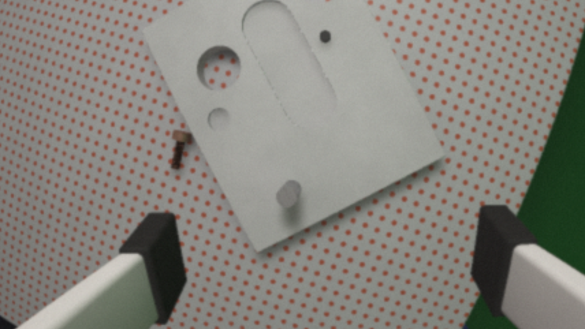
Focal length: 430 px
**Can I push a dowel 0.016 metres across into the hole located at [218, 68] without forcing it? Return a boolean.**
True

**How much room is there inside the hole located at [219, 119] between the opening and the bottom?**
0.005 metres.

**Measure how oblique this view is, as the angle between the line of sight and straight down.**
7°.

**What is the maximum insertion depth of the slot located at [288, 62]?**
0.006 metres.

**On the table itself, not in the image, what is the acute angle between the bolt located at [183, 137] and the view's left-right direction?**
76°.

